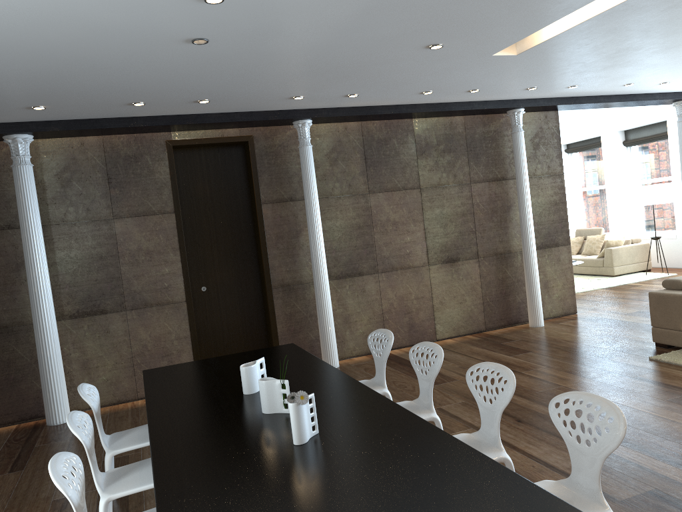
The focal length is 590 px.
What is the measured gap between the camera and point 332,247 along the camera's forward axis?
7.23 metres

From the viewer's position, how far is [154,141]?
6512 mm

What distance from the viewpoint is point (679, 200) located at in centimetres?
1168

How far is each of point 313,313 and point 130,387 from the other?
2.21 metres

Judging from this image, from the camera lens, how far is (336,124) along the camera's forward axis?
7225 millimetres

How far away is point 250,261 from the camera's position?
23.4 ft

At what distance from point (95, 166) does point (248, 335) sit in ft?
8.44

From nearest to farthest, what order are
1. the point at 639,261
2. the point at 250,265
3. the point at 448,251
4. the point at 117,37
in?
the point at 117,37 < the point at 250,265 < the point at 448,251 < the point at 639,261

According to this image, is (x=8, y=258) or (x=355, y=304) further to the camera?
(x=355, y=304)

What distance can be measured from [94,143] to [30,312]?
6.20 ft

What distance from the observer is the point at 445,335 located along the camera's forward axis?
7766 mm

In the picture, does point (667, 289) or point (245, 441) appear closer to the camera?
point (245, 441)

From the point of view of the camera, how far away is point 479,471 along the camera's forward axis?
212cm

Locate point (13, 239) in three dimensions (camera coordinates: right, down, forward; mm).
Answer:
(-3360, -168, 6063)

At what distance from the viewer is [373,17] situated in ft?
12.8

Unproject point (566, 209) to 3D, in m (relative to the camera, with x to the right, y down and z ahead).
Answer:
(3.21, -0.67, 8.40)

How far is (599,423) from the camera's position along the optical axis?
2.36 metres

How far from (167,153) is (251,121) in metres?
1.01

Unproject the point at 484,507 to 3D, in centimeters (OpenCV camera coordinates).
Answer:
(45, 79, 186)

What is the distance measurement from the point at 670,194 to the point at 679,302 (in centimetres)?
591

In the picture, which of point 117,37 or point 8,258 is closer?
point 117,37

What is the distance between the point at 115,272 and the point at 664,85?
24.0 feet

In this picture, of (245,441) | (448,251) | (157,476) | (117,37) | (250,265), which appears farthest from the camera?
(448,251)
